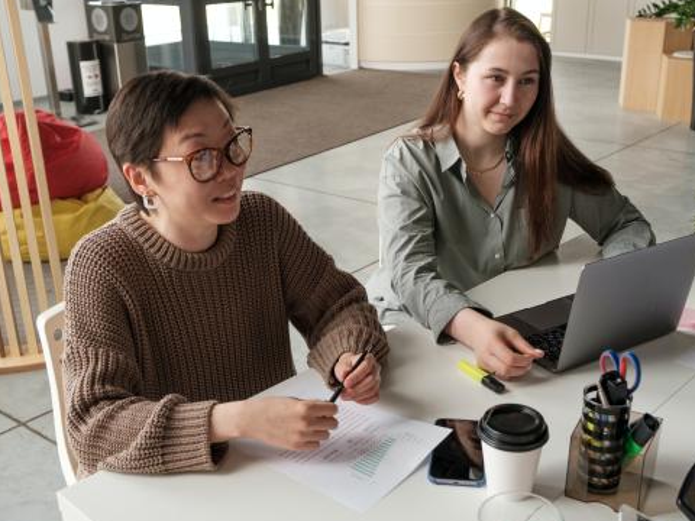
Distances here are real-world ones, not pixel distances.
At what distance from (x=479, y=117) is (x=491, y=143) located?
12cm

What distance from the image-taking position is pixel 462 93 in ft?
6.39

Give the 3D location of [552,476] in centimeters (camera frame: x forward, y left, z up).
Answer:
(114, -29, -31)

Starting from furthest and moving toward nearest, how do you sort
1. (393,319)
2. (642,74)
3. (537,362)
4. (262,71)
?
(262,71) → (642,74) → (393,319) → (537,362)

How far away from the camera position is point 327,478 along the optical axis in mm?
1148

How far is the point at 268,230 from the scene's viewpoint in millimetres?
1590

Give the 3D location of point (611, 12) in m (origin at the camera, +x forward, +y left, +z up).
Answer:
(8.56, -2.82, 2.65)

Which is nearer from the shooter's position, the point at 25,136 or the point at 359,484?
the point at 359,484

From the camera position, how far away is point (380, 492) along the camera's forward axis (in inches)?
43.8

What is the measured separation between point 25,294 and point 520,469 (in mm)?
2270

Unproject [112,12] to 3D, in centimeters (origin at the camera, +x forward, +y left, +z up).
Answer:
(628, 181, 191)

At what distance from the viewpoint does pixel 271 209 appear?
1.61m

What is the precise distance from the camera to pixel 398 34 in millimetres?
8374

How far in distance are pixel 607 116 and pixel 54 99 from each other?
4.29 meters

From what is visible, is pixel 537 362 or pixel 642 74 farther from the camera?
pixel 642 74

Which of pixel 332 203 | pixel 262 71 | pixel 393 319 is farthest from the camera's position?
pixel 262 71

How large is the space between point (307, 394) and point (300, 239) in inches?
14.6

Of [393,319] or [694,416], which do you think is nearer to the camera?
[694,416]

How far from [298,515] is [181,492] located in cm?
18

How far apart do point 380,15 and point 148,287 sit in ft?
24.2

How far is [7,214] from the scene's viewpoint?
108 inches

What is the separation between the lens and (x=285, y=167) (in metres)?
5.29

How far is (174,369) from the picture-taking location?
59.9 inches
